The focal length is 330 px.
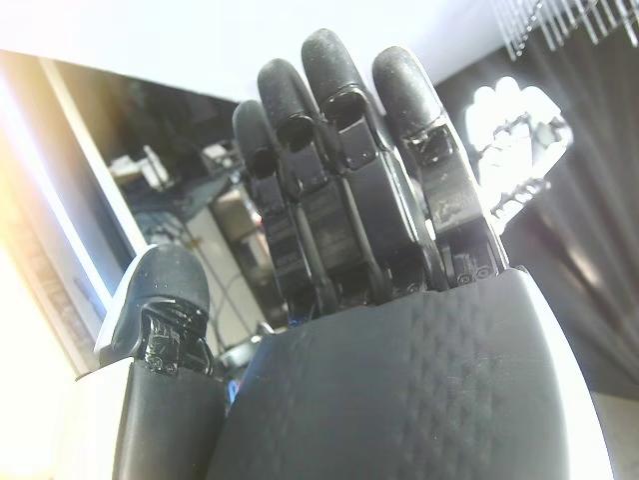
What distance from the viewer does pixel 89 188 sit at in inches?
19.21

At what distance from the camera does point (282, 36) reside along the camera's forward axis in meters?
0.355

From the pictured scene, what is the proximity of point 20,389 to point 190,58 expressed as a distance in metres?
0.389

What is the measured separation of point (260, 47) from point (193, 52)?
2.93 inches

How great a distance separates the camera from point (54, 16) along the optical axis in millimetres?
213

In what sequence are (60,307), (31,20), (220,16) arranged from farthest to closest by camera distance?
(60,307) → (220,16) → (31,20)

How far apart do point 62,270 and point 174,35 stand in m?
0.324

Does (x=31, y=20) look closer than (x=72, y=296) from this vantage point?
Yes

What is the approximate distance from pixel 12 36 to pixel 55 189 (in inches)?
11.91

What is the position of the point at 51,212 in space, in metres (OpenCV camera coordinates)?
(-0.385, -0.057, 0.430)

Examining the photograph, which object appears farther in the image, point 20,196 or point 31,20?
point 20,196

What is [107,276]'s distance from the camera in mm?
460

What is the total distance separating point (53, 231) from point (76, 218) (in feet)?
0.135

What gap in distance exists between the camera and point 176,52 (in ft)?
1.000

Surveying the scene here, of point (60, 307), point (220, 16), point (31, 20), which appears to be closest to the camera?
point (31, 20)

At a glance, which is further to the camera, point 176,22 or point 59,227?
point 59,227

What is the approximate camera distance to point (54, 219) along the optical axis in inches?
16.90

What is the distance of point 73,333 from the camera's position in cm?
39.5

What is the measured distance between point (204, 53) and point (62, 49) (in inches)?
4.79

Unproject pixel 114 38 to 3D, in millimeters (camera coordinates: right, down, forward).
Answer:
(-180, -172, 256)

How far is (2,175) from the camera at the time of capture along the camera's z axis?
39.9cm

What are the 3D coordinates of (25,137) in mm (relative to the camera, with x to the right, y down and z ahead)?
(-433, -162, 439)

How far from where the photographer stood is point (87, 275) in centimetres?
43.3
